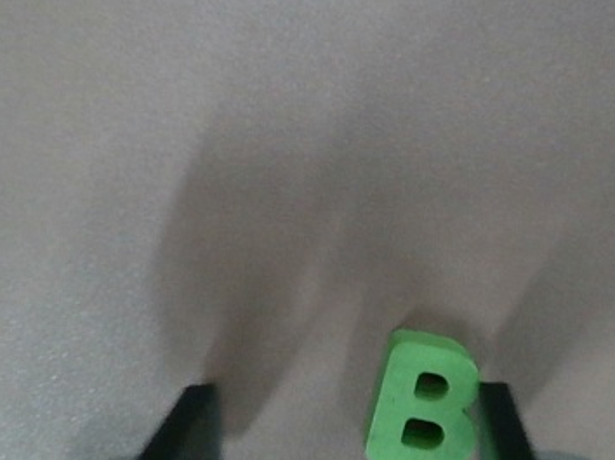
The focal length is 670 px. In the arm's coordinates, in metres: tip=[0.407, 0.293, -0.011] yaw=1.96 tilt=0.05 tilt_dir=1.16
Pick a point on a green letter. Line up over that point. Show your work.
Green letter: pixel (419, 426)
Going straight down, the gripper lands at: (347, 412)
Gap right in the picture ~ 0.018 m
Gap up in the picture ~ 0.001 m
Picture right, in the arm's axes = (cos(yaw), sin(yaw)) = (cos(1.96), sin(1.96)) = (-0.379, 0.925)
Picture up, in the arm's axes = (-sin(yaw), cos(yaw)) = (-0.925, -0.379)
Move = gap right * picture right + gap up * picture up = 0.018 * (-0.379, 0.925) + 0.001 * (-0.925, -0.379) = (-0.008, 0.016) m
Goal = tip + move = (0.407, 0.293) + (-0.008, 0.016) = (0.399, 0.309) m
Distance to move = sqrt((-0.008)**2 + 0.016**2) = 0.018 m
Lined up before moving (within 0.02 m)? 0.018 < 0.02, so yes
